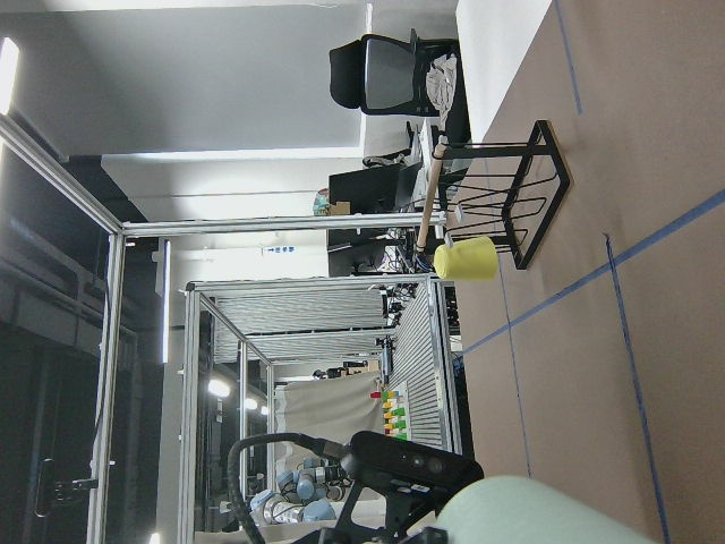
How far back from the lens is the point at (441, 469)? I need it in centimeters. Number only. 32.9
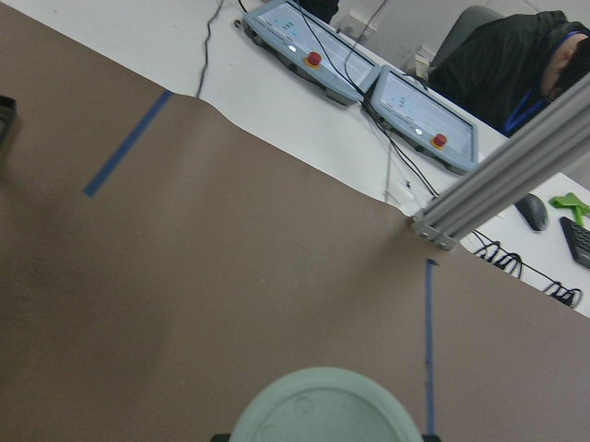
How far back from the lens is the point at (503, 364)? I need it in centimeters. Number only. 52.9
